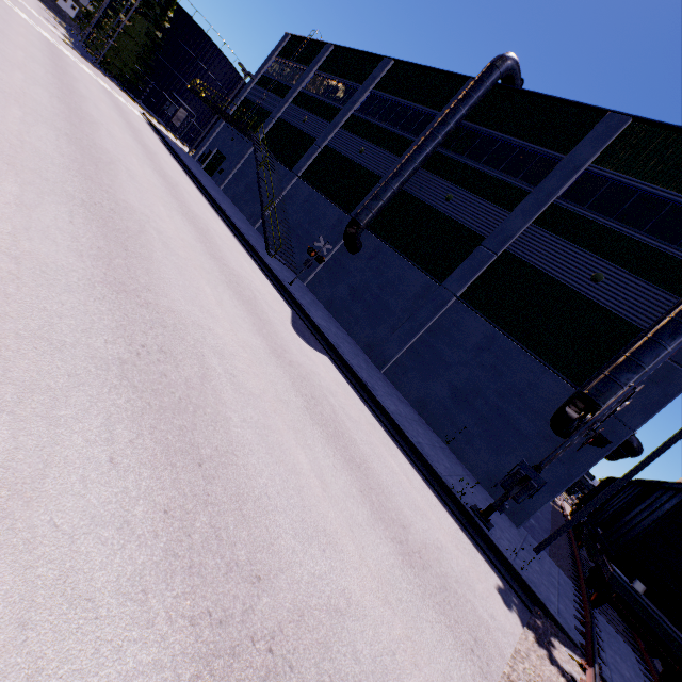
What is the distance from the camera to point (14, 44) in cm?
1439

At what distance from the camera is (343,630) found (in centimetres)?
345

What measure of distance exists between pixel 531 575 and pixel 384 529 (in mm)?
5837

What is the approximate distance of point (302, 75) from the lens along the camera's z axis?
2889 cm

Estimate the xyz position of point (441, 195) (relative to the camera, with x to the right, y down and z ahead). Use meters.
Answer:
(5.31, -7.66, 17.97)

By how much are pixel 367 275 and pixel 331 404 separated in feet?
38.5

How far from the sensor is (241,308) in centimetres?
914

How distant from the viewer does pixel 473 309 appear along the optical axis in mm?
14906

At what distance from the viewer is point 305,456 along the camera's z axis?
18.3 ft

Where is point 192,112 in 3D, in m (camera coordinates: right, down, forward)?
(-20.56, -31.61, 47.16)

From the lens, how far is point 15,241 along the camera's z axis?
441 centimetres

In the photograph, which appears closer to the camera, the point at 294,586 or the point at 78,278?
the point at 294,586

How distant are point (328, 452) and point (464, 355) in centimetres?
1022

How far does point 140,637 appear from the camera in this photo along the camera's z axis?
2.22m

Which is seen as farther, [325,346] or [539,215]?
[539,215]

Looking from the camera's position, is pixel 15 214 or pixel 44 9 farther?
pixel 44 9

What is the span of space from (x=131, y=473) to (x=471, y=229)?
1700cm

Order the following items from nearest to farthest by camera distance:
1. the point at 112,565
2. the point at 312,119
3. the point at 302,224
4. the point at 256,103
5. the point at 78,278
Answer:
the point at 112,565
the point at 78,278
the point at 302,224
the point at 312,119
the point at 256,103

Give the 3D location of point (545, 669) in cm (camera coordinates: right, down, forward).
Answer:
(336, 542, 562)

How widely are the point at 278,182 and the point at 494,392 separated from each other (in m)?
21.8

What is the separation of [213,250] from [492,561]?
480 inches

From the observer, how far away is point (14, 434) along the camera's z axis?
262cm

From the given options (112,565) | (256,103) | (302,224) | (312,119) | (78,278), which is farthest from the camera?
(256,103)
